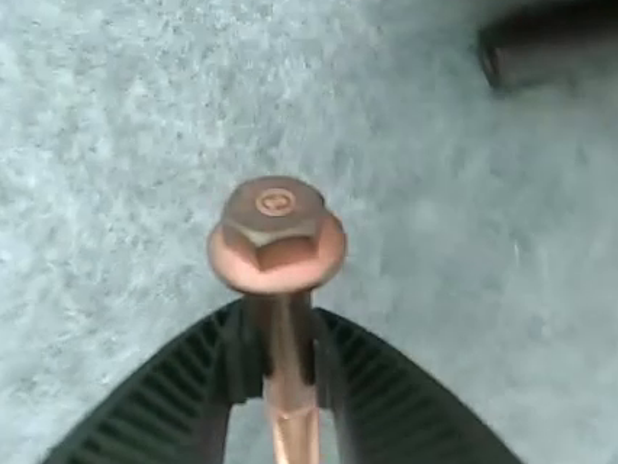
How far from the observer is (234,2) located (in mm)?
162

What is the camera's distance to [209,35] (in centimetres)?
16.5

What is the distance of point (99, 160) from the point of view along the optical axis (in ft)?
0.587

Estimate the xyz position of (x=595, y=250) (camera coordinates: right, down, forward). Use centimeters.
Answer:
(8.7, 0.5, 19.8)

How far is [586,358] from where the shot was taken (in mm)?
215

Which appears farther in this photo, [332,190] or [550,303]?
[550,303]

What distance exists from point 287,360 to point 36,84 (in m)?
0.102

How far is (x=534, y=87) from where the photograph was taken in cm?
17.5

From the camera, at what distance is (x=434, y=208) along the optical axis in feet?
0.621

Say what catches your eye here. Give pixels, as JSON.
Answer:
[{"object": "bolt", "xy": [277, 297]}]

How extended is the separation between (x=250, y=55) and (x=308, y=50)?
0.015 m

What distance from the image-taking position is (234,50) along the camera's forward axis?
0.167 m

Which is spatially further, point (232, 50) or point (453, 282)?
point (453, 282)

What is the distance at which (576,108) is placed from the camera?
0.178 m

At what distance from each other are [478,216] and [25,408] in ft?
0.506

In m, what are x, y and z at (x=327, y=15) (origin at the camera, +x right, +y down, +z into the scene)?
(0.005, -0.055, 0.164)

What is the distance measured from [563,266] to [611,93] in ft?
0.175
